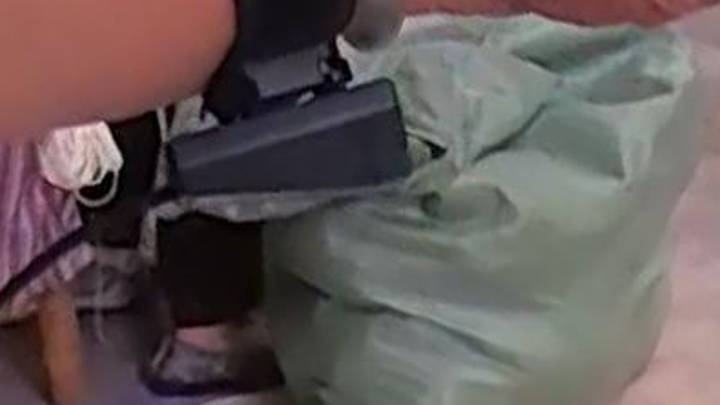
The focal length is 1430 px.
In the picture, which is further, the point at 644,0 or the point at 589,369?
the point at 589,369

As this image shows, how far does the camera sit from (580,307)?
1.61 meters

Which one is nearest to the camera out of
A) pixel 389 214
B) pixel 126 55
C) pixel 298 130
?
pixel 126 55

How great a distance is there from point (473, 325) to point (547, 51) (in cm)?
38.1

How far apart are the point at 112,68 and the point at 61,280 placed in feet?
4.05

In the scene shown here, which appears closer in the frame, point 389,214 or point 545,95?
point 389,214

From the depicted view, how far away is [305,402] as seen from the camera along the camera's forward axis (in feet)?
4.98

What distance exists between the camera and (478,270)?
1.38 meters

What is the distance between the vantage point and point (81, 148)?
4.914 feet

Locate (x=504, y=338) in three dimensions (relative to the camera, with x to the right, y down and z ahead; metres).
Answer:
(0.141, 0.133, 1.397)

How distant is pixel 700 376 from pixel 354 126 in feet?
4.98

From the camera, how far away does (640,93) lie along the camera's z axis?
5.373 ft

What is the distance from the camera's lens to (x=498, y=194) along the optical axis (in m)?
1.39

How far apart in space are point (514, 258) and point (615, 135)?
0.920 ft

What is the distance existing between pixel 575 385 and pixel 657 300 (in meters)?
0.19

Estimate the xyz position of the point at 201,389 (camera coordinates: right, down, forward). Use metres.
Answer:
(-0.187, 0.220, 1.681)

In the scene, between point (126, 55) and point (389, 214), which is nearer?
point (126, 55)

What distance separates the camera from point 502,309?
1.39 m

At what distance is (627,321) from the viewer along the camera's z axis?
1.61 metres

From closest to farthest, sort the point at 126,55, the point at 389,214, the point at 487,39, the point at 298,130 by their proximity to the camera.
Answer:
the point at 126,55
the point at 298,130
the point at 389,214
the point at 487,39

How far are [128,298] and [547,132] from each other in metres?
0.69

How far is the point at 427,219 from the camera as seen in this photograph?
1349mm

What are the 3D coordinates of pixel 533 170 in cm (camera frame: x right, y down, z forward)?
(18.1, -3.3, 149.3)
